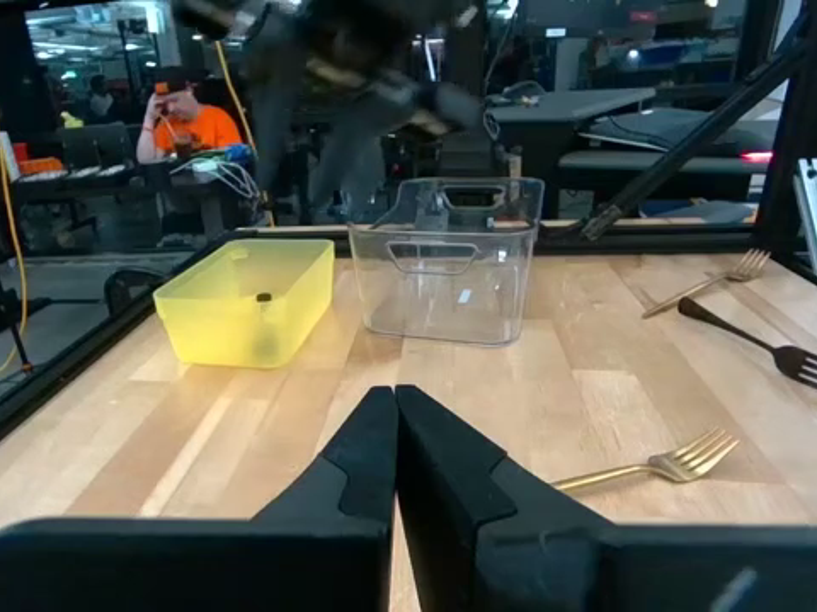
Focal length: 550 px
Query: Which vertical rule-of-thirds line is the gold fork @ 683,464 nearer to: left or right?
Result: right
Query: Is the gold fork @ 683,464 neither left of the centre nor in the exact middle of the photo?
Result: yes
